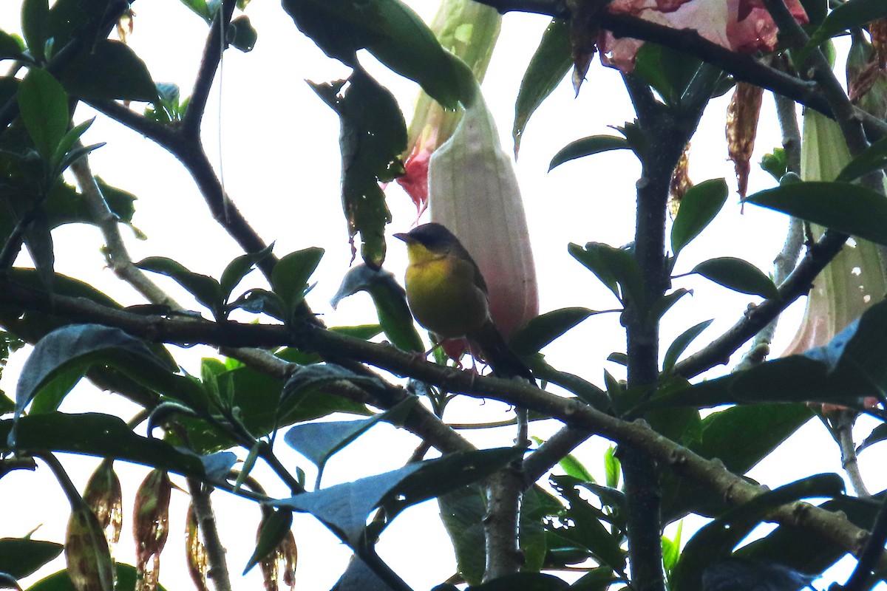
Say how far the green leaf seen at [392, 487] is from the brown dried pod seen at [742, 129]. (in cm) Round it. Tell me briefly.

Roughly 46 cm.

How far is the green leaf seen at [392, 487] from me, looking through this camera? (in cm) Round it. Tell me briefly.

Maybe 74 cm.

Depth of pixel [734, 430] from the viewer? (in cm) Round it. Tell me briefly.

Depth: 99 cm.

